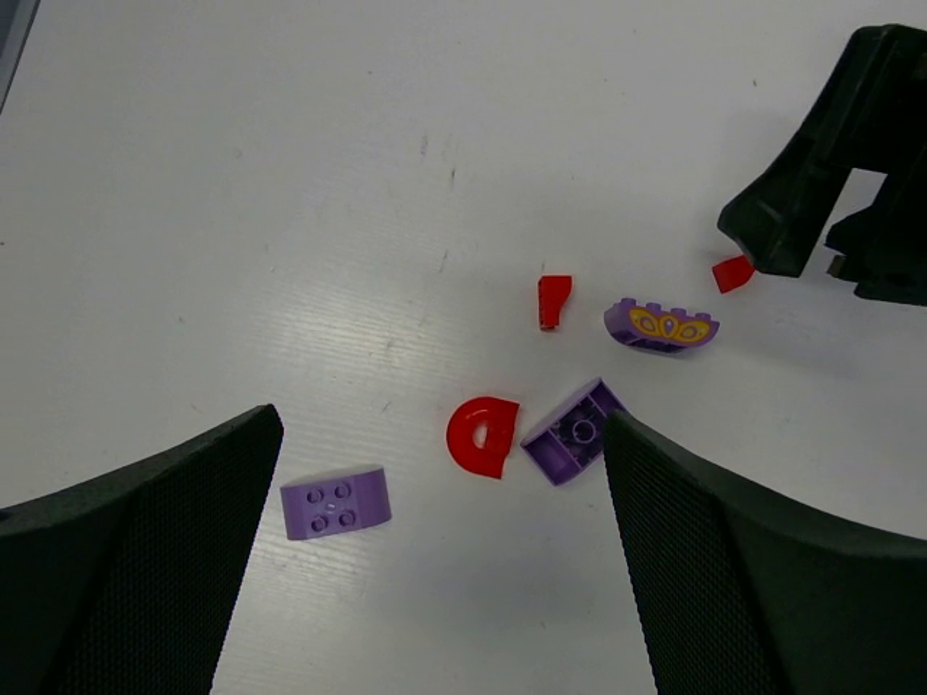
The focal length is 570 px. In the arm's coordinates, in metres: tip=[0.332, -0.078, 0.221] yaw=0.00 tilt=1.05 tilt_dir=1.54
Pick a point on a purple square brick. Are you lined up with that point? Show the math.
Purple square brick: at (574, 433)
Spot straight below the gripper: (435, 434)
Error right in the image ≈ 0.077 m
Error up in the image ≈ 0.000 m
Image right, in the arm's axes = (cos(yaw), sin(yaw)) = (cos(0.00), sin(0.00)) = (1.000, 0.000)
Image up, in the arm's axes = (-sin(yaw), cos(yaw)) = (0.000, 1.000)
Move = error right × image right + error up × image up = 0.077 × (1.000, 0.000) + 0.000 × (0.000, 1.000) = (0.077, 0.000) m
Goal = tip + move = (0.332, -0.078) + (0.077, 0.000) = (0.409, -0.078) m
Length of the move = √(0.077² + 0.000²) = 0.077 m
Lined up (within 0.02 m)? 0.077 ≥ 0.02, so no
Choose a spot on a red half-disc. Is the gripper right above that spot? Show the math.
Red half-disc: at (481, 439)
Spot straight below the gripper: (435, 434)
Error right in the image ≈ 0.027 m
Error up in the image ≈ -0.003 m
Image right, in the arm's axes = (cos(yaw), sin(yaw)) = (cos(0.00), sin(0.00)) = (1.000, 0.000)
Image up, in the arm's axes = (-sin(yaw), cos(yaw)) = (0.000, 1.000)
Move = error right × image right + error up × image up = 0.027 × (1.000, 0.000) + (-0.003) × (0.000, 1.000) = (0.027, -0.003) m
Goal = tip + move = (0.332, -0.078) + (0.027, -0.003) = (0.359, -0.081) m
Length of the move = √(0.027² + (-0.003)²) = 0.027 m
Lined up (within 0.02 m)? 0.027 ≥ 0.02, so no
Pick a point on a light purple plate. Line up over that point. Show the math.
Light purple plate: at (336, 501)
Spot straight below the gripper: (435, 434)
Error right in the image ≈ -0.057 m
Error up in the image ≈ -0.040 m
Image right, in the arm's axes = (cos(yaw), sin(yaw)) = (cos(0.00), sin(0.00)) = (1.000, 0.000)
Image up, in the arm's axes = (-sin(yaw), cos(yaw)) = (0.000, 1.000)
Move = error right × image right + error up × image up = -0.057 × (1.000, 0.000) + (-0.040) × (0.000, 1.000) = (-0.057, -0.040) m
Goal = tip + move = (0.332, -0.078) + (-0.057, -0.040) = (0.275, -0.118) m
Length of the move = √((-0.057)² + (-0.040)²) = 0.070 m
Already lined up (within 0.02 m)? 0.070 ≥ 0.02, so no
